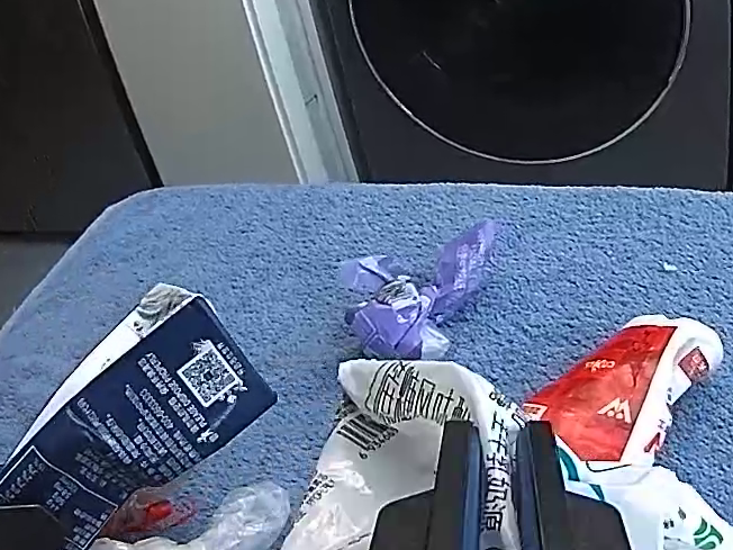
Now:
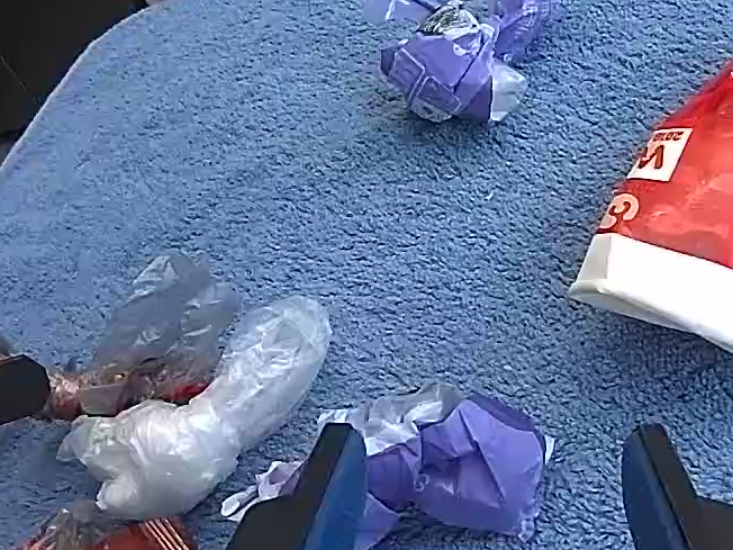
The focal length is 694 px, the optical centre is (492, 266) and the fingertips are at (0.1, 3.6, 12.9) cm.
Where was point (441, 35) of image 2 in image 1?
[389, 305]
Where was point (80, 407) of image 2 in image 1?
[101, 530]
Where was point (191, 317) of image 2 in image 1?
[187, 479]
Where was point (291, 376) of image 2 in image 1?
[260, 536]
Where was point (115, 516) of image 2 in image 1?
out of view
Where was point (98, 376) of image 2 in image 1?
[122, 511]
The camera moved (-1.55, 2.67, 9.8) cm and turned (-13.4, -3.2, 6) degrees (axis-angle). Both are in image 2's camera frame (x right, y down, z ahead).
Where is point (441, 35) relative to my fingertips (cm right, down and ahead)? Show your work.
In image 1: (389, 305)
Lens distortion: too large to triangulate
Depth by eye ≈ 23.5 cm
Right of the camera ≈ -1.8 cm
Down from the camera ≈ -8.1 cm
From the fingertips = (right, down, depth) - fingertips = (-1.8, -8.1, 23.5) - (0.1, 3.6, 12.9) = (-1.9, -11.7, 10.6) cm
Would closing now pinch that exact spot? no
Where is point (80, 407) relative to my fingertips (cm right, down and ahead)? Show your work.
In image 1: (101, 530)
Lens distortion: too large to triangulate
Depth by eye ≈ 20.0 cm
Right of the camera ≈ -13.9 cm
Down from the camera ≈ 4.8 cm
From the fingertips = (right, down, depth) - fingertips = (-13.9, 4.8, 20.0) - (0.1, 3.6, 12.9) = (-14.0, 1.2, 7.1) cm
Would closing now pinch that exact spot? no
